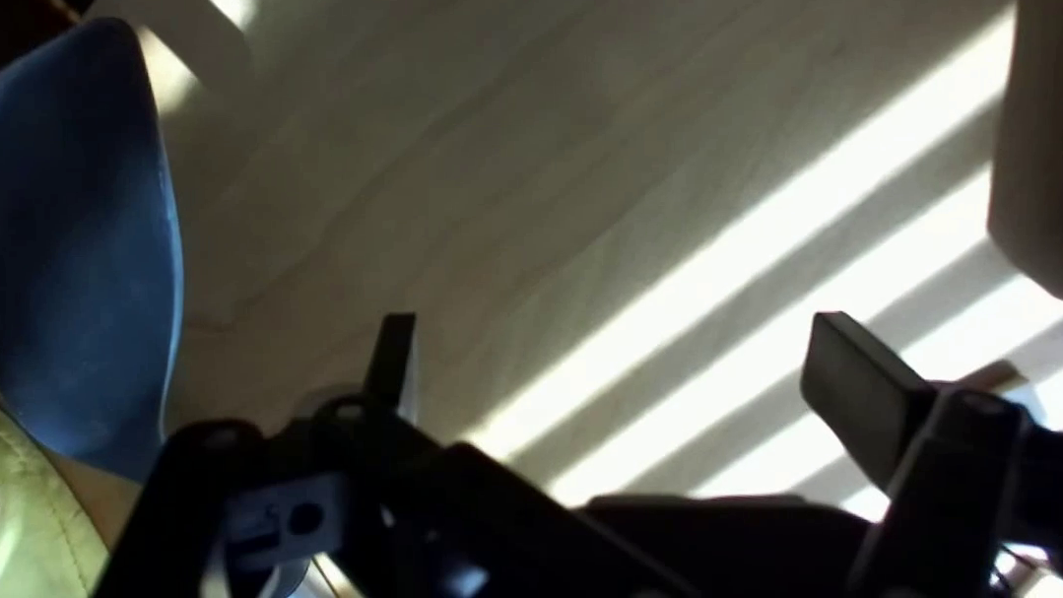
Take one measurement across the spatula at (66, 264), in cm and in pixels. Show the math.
True size ≈ 12.3 cm
Edge pixels: (20, 57), (113, 475)
Size in the image = √((113 − 20)² + (475 − 57)²) = 428 px
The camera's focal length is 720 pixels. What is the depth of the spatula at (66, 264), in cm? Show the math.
Distance = focal length × true size ÷ size in the image = 720 × 12.3 ÷ 428 = 20.7 cm
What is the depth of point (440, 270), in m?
0.213
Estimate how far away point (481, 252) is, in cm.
20.9
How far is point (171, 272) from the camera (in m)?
0.188
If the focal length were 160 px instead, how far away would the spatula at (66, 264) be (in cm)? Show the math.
Distance = focal length × true size ÷ size in the image = 160 × 12.3 ÷ 428 = 4.6 cm
